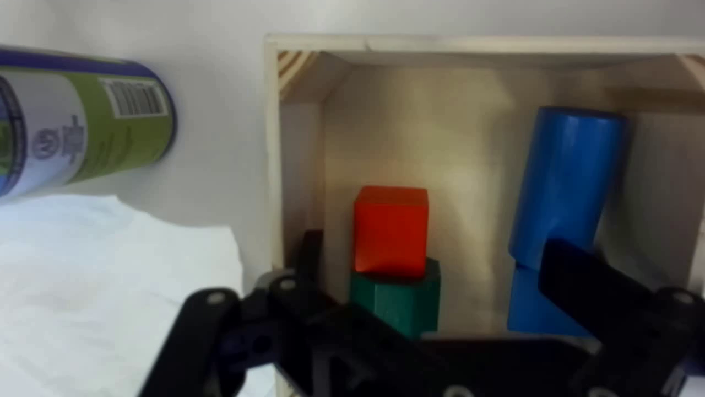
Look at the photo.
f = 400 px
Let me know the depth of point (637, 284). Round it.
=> 11 centimetres.
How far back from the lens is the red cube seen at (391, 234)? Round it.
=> 17 centimetres.
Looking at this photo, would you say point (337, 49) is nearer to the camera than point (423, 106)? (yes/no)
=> Yes.
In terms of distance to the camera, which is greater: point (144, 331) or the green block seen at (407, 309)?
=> Point (144, 331).
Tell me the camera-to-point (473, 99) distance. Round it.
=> 18 centimetres.
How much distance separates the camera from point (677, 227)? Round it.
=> 13 centimetres.
